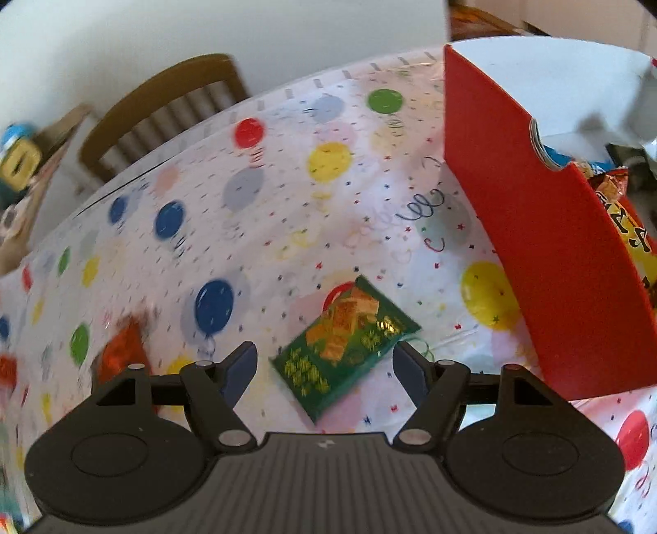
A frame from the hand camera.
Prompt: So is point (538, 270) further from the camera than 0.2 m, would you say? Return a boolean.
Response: false

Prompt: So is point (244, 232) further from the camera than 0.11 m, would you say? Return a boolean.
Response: true

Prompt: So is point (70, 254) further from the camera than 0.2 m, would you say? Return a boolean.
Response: true

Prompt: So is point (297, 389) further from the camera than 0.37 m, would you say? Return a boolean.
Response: false

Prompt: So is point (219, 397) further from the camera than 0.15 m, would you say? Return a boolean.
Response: false

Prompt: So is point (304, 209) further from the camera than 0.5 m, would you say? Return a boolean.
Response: false

